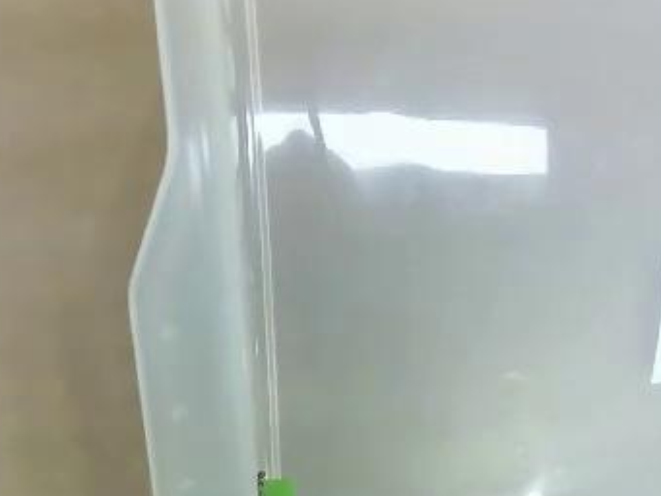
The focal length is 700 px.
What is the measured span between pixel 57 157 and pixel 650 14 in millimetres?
167

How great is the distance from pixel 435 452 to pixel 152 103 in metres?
0.121

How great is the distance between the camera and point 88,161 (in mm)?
175

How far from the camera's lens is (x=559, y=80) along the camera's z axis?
0.573ft

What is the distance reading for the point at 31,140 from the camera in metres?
0.170

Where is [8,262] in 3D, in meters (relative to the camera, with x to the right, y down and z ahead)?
(-0.085, 0.003, 0.173)

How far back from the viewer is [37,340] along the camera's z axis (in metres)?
0.178

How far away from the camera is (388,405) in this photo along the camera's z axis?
0.184m

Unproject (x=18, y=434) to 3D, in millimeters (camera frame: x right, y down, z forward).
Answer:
(-88, 53, 180)

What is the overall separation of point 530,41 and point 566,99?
1.8 centimetres

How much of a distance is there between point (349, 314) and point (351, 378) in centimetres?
1.7

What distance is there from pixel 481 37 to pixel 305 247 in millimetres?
69

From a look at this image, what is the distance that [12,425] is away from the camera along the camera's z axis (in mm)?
180

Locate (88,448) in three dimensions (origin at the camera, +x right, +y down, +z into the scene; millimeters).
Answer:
(-68, 57, 186)

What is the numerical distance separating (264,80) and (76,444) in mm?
113

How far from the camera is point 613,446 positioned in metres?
0.202

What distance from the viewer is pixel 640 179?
18.3 centimetres

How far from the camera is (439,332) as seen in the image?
181 millimetres
